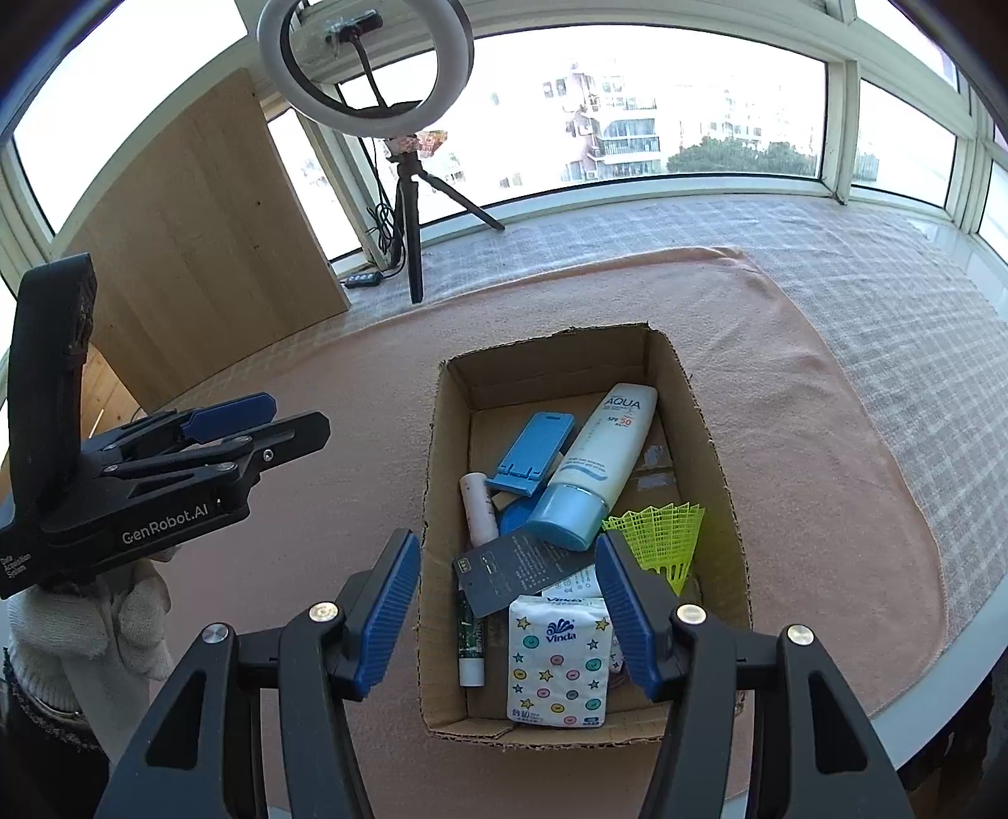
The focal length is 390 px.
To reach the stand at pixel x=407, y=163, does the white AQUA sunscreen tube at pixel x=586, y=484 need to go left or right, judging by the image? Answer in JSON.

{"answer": "left"}

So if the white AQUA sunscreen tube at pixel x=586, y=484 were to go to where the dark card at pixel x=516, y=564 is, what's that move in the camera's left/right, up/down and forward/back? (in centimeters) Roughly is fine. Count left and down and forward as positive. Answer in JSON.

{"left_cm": 4, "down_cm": 5, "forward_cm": 0}

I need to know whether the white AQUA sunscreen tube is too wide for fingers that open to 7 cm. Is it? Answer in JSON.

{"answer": false}

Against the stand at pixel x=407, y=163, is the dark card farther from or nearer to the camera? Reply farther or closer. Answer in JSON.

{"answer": "closer"}

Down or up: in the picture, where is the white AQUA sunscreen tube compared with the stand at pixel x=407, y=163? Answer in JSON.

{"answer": "down"}

